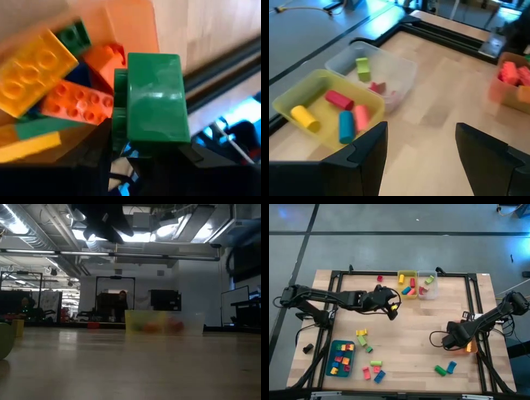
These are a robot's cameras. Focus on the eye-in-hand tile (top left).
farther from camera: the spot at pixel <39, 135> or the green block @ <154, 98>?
the spot at pixel <39, 135>
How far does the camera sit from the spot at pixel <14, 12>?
roughly 0.136 m
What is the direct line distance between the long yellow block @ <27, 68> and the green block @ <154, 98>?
roughly 0.096 m
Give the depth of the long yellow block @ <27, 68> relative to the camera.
roughly 0.119 m
